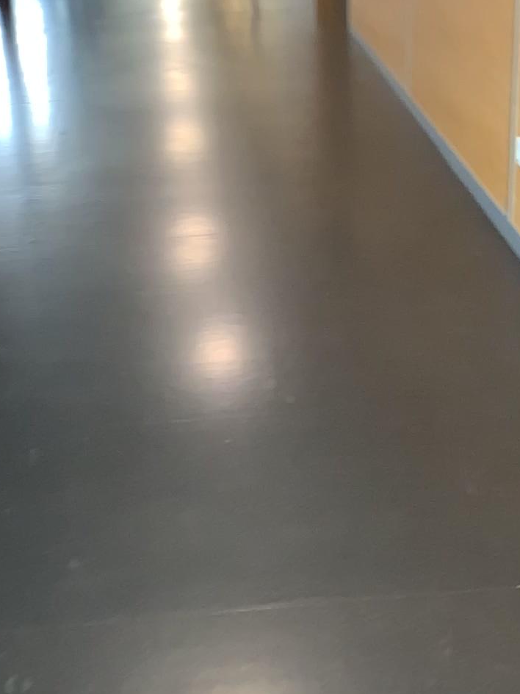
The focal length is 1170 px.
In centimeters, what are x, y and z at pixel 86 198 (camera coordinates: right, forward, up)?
(-65, 435, 56)

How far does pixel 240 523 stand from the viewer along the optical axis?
2.57 meters

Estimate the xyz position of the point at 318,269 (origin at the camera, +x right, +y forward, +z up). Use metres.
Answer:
(0.18, 3.70, 0.24)

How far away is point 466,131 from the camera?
400cm

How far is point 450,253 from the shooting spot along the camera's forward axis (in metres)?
3.78

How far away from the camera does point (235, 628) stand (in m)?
2.28

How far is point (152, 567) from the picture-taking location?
2444mm

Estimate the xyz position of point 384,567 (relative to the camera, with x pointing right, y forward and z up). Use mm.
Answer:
(247, 2423, -435)

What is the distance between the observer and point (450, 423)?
9.44 feet

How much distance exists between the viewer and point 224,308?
348cm

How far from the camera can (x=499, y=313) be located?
3.38 meters

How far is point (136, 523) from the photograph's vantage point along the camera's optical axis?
8.46ft
